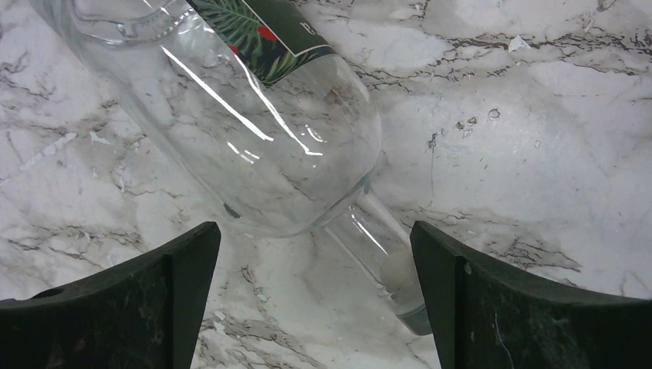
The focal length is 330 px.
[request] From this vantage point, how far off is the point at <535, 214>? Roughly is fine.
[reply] 0.19 meters
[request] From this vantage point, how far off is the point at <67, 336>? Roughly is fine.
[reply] 0.06 meters
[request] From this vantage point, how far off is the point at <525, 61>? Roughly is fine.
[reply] 0.18 meters
